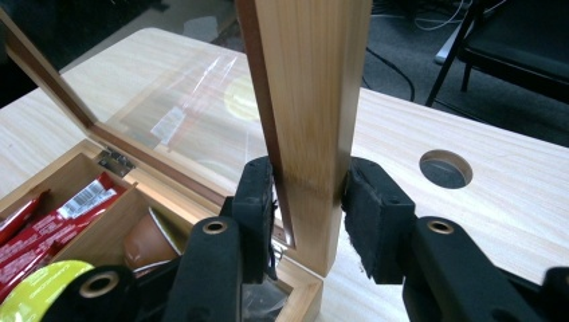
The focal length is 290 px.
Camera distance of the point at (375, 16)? 1.764 m
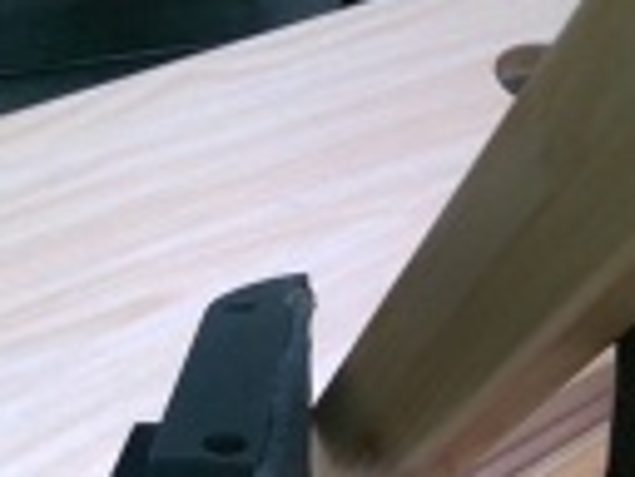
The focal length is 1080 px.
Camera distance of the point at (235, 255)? 0.381 m
